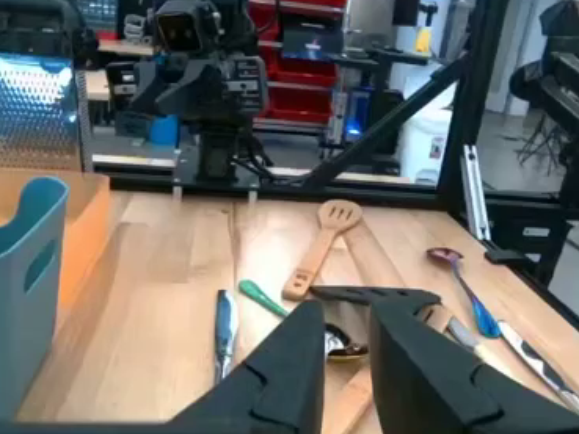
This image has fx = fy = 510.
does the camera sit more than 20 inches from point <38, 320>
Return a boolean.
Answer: False
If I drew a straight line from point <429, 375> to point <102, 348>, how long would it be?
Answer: Around 365 millimetres, point to point.
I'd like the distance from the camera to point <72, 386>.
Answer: The depth is 343 millimetres.
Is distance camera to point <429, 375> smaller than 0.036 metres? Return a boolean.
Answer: False
